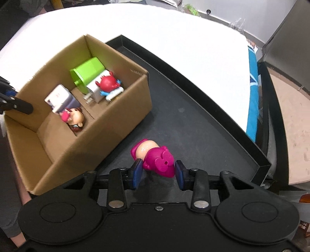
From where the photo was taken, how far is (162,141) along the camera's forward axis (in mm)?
238

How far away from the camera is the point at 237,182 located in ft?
0.249

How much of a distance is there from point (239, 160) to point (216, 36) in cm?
34.0

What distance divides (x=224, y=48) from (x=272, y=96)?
18.4 centimetres

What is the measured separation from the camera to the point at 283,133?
24.3cm

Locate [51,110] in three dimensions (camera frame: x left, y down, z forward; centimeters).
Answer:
(21.6, -3.5, 23.1)

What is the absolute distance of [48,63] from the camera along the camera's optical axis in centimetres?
16.5

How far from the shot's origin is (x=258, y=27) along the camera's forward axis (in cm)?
86.6

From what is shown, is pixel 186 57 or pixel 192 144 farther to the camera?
pixel 186 57

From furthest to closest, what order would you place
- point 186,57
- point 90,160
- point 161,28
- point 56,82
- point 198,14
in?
point 198,14, point 161,28, point 186,57, point 56,82, point 90,160

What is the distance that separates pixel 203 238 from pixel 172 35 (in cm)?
40.1

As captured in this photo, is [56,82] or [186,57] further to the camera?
[186,57]

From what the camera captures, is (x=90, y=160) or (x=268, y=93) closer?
(x=90, y=160)

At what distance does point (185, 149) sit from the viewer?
0.236 m

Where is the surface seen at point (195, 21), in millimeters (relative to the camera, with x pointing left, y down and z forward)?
(-114, -335, 352)

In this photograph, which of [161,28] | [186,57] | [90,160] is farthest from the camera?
[161,28]

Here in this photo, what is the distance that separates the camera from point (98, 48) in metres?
0.194

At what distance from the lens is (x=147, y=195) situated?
0.692 feet

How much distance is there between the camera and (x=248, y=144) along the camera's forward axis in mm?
223

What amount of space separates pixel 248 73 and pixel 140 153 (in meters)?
0.326

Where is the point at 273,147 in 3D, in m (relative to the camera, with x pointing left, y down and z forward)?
(-0.276, 0.046, 0.266)

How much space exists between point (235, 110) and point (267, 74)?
0.198 m

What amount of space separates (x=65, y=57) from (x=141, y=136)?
0.194 meters
